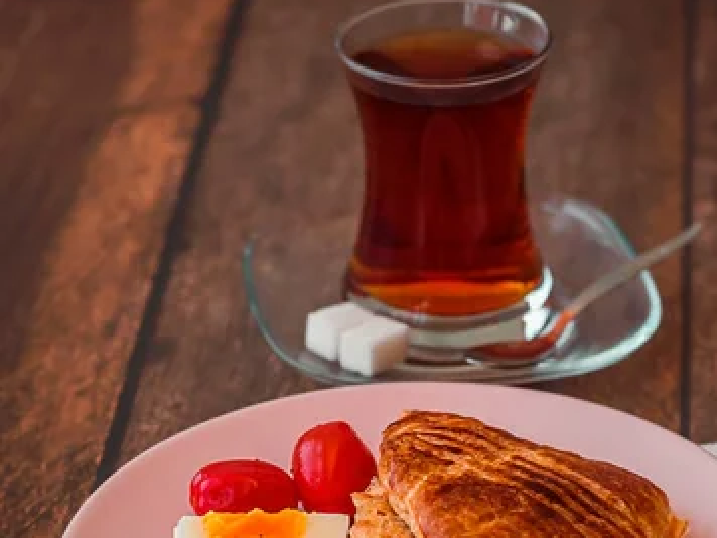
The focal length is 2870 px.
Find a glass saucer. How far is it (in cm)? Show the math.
Position in the image: (560, 250)
Edges: (250, 295), (657, 299)
Apparent span = √((657 - 250)² + (299 - 295)²) = 407 px
True span ≈ 14.0 cm
Depth = focal length × true span / apparent span = 2870 × 14.0 / 407 = 98.7 cm
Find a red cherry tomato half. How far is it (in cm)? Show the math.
Position in the image: (242, 488)
Edges: (190, 488), (295, 488)
Apparent span = 295 - 190 = 105 px
True span ≈ 2.9 cm
Depth = focal length × true span / apparent span = 2870 × 2.9 / 105 = 79.3 cm
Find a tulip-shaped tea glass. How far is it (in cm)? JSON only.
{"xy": [446, 162], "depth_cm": 91.8}
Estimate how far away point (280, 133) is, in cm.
112.1
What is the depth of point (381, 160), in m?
0.928
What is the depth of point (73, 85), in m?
1.169
